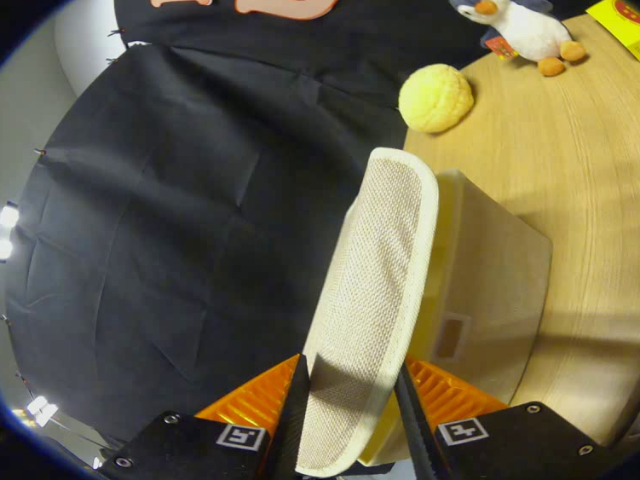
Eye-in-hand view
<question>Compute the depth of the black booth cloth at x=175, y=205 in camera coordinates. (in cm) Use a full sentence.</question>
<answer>The range from the camera to the black booth cloth at x=175, y=205 is 81.7 centimeters.</answer>
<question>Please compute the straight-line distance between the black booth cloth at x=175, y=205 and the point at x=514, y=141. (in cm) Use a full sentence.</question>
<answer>The point at x=514, y=141 lies at a distance from the black booth cloth at x=175, y=205 of about 90.7 centimeters.</answer>
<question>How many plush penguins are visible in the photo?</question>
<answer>One</answer>
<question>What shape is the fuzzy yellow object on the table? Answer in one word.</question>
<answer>Round</answer>
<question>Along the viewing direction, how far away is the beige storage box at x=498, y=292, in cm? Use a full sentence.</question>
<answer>The depth of the beige storage box at x=498, y=292 is 17.8 centimeters.</answer>
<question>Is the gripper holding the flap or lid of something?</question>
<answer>Yes, it is</answer>
